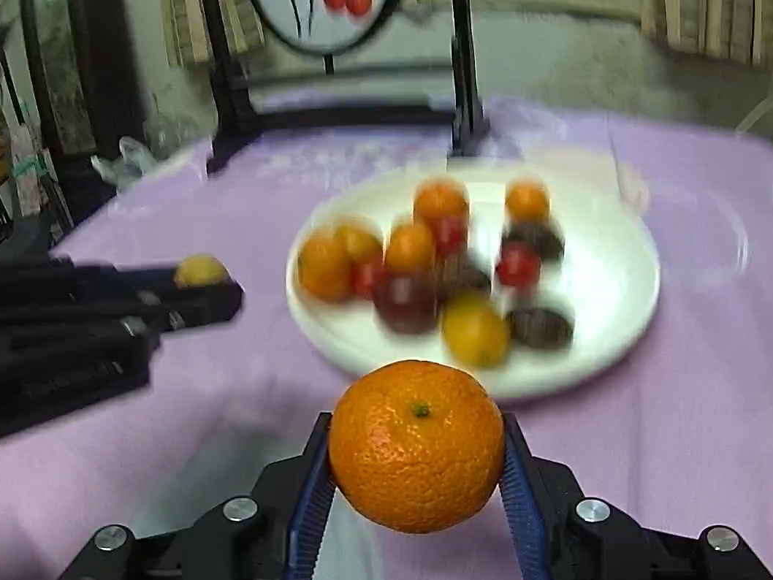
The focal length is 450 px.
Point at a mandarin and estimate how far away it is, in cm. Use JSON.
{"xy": [417, 434], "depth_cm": 9.5}
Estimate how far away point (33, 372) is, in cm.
7.4
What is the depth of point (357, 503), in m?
0.099
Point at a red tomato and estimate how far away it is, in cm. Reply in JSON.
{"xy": [519, 269], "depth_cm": 28.8}
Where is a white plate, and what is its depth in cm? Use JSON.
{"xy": [608, 272], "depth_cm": 30.4}
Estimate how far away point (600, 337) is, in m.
0.253
